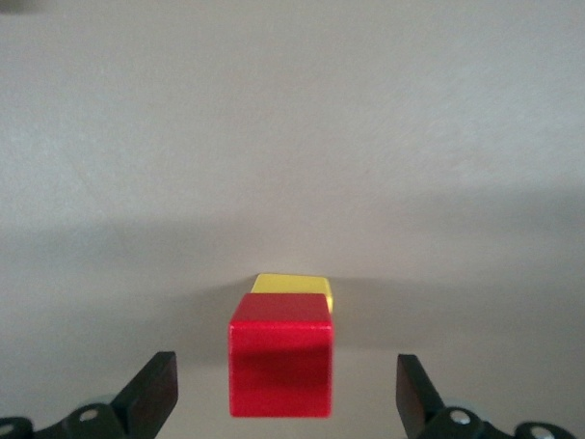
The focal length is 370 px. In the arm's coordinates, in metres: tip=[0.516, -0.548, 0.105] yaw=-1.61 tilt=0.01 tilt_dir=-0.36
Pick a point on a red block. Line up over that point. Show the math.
Red block: at (281, 333)
Going straight down, the gripper lands at: (289, 360)
Offset right in the image ≈ -0.004 m
Offset up in the image ≈ 0.014 m
Image right, in the arm's axes = (cos(yaw), sin(yaw)) = (cos(-1.61), sin(-1.61)) = (-0.039, -0.999)
Image up, in the arm's axes = (-sin(yaw), cos(yaw)) = (0.999, -0.039)
Move = offset right × image right + offset up × image up = -0.004 × (-0.039, -0.999) + 0.014 × (0.999, -0.039) = (0.014, 0.003) m
Goal = tip + move = (0.516, -0.548) + (0.014, 0.003) = (0.530, -0.545) m
Length of the move = √(0.014² + 0.003²) = 0.014 m
Lined up already (within 0.02 m)? 0.014 < 0.02, so yes
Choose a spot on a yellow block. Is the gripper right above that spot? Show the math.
Yellow block: at (268, 282)
Going straight down, the gripper lands at: (289, 360)
Offset right in the image ≈ -0.019 m
Offset up in the image ≈ 0.023 m
Image right, in the arm's axes = (cos(yaw), sin(yaw)) = (cos(-1.61), sin(-1.61)) = (-0.039, -0.999)
Image up, in the arm's axes = (-sin(yaw), cos(yaw)) = (0.999, -0.039)
Move = offset right × image right + offset up × image up = -0.019 × (-0.039, -0.999) + 0.023 × (0.999, -0.039) = (0.024, 0.018) m
Goal = tip + move = (0.516, -0.548) + (0.024, 0.018) = (0.540, -0.530) m
Length of the move = √(0.024² + 0.018²) = 0.030 m
Lined up (within 0.02 m)? 0.030 ≥ 0.02, so no
